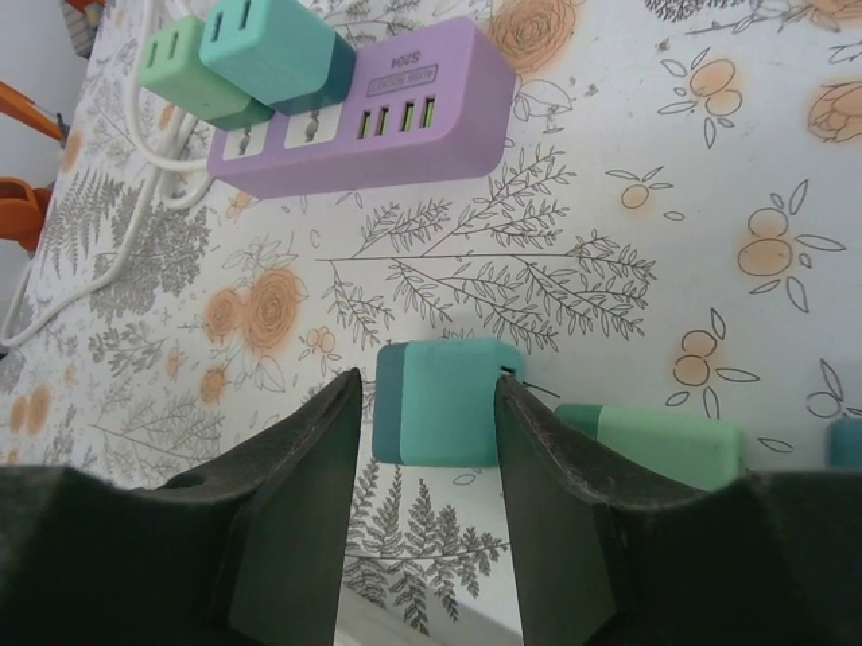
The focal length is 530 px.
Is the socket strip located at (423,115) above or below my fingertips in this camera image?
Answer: The socket strip located at (423,115) appears above the fingertips in the camera image.
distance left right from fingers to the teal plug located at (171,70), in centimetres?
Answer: It's 10.7 centimetres left.
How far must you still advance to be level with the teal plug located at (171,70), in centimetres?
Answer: The teal plug located at (171,70) is 13.6 centimetres ahead.
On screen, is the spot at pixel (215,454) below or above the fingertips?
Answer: In the 2D image, the spot at pixel (215,454) is below the fingertips.
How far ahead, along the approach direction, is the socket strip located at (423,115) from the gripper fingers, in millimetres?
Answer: About 99 millimetres along the axis.
